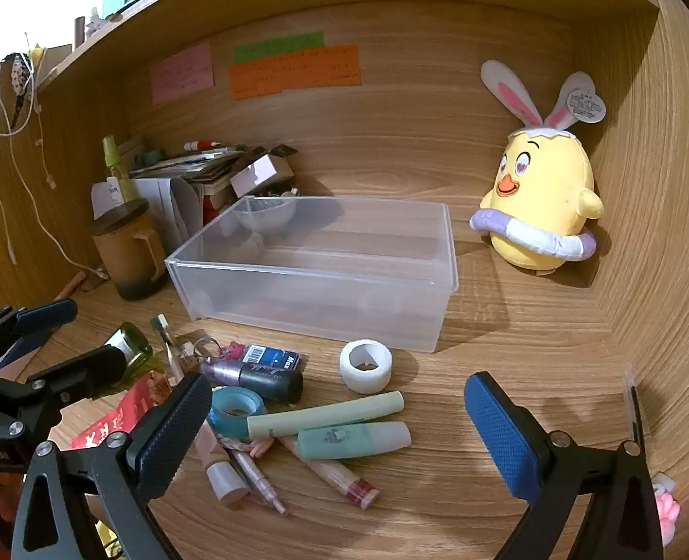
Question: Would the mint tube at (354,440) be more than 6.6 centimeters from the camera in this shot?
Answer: yep

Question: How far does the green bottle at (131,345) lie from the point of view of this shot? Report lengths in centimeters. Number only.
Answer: 20.9

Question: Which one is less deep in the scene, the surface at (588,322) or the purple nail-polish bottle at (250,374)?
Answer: purple nail-polish bottle at (250,374)

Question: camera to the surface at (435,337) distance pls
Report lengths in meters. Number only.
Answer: 0.233

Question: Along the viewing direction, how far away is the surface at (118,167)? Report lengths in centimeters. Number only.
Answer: 31.3

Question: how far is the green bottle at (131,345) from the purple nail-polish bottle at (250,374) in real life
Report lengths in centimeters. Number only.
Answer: 11.6

